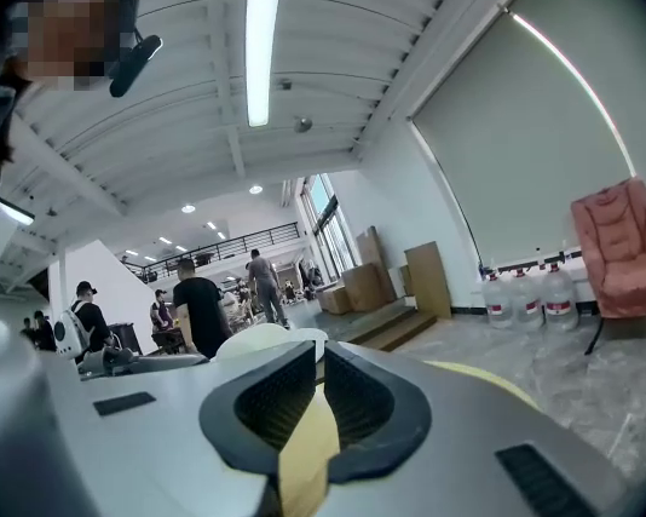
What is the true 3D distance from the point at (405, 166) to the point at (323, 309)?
Estimated: 282.4 cm.

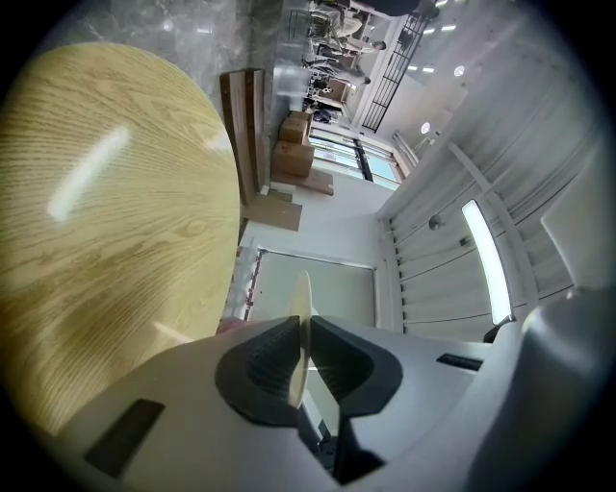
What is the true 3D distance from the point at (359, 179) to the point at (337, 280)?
Estimated: 239.6 cm.

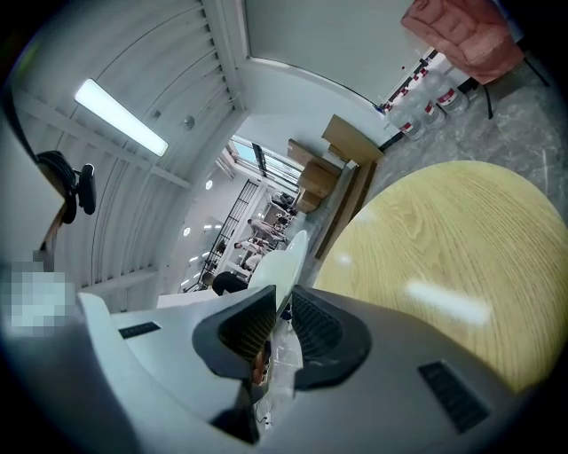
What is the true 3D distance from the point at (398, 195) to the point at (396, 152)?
Estimated: 166.7 cm.

